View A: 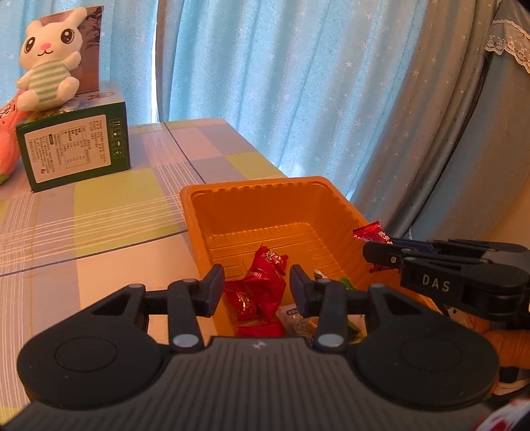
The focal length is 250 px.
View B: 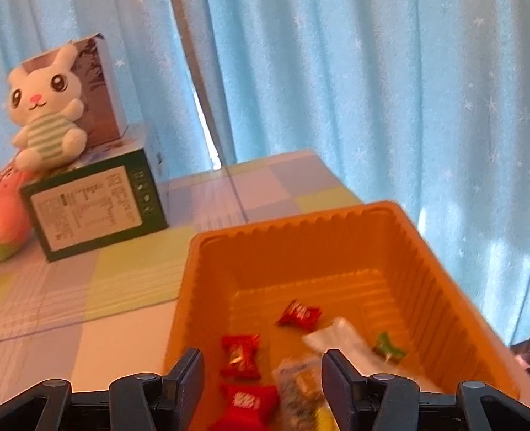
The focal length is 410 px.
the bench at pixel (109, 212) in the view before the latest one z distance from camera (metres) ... 0.315
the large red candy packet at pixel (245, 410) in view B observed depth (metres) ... 0.261
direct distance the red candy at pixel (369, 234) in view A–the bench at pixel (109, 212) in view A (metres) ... 0.337
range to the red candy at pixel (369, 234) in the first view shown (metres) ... 0.222
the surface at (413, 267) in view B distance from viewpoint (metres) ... 0.339
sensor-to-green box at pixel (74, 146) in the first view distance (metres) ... 0.315
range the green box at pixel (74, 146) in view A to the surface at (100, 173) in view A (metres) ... 0.073
